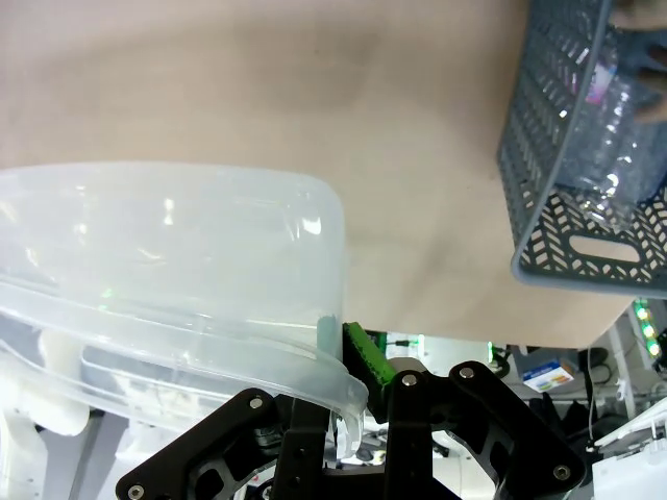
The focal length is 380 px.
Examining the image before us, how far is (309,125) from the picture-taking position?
315mm

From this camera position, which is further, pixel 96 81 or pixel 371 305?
pixel 371 305

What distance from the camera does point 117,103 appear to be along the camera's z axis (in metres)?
0.310

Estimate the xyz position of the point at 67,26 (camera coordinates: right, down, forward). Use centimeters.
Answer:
(-25.4, -22.1, 24.4)

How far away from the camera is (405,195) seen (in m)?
0.359

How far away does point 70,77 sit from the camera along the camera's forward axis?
287 mm

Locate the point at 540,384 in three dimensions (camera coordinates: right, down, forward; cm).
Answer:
(96.3, 59.1, 151.1)

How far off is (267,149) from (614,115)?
1.064ft

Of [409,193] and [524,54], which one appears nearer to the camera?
[524,54]

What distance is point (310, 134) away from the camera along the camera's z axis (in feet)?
1.058

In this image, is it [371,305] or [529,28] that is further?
[371,305]

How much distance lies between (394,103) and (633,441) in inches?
69.59

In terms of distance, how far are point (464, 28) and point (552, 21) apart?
0.072 m

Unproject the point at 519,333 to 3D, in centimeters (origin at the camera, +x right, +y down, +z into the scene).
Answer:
(27.9, 11.4, 51.3)

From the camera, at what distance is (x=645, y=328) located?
146.3cm

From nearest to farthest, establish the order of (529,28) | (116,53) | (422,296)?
(529,28) < (116,53) < (422,296)

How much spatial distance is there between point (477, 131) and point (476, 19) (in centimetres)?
9.9

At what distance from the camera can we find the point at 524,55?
9.31 inches

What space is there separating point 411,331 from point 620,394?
141.9 cm

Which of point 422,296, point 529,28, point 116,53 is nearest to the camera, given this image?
point 529,28

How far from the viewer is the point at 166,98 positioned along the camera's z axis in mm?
305

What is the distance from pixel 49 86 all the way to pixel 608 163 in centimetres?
57.9

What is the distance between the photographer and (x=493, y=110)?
0.917ft
